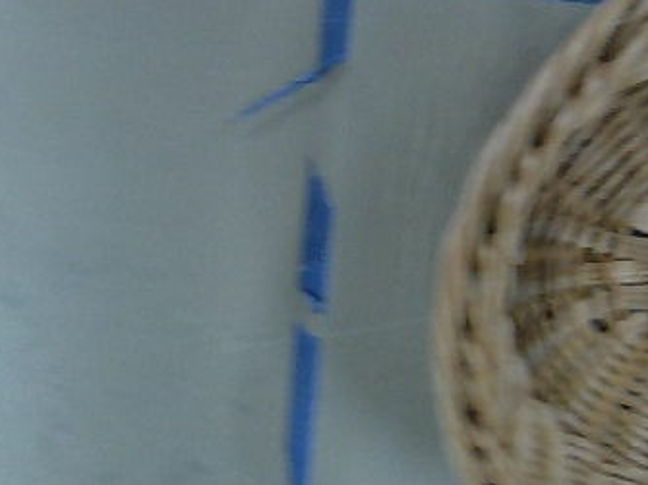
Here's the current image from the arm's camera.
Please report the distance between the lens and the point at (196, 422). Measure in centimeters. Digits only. 32.2
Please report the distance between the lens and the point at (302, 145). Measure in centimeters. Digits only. 30.4
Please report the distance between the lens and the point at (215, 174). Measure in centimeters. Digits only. 30.3
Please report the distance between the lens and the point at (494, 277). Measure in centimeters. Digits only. 25.5
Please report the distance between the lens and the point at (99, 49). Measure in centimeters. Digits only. 28.9
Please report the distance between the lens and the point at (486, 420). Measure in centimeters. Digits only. 26.6
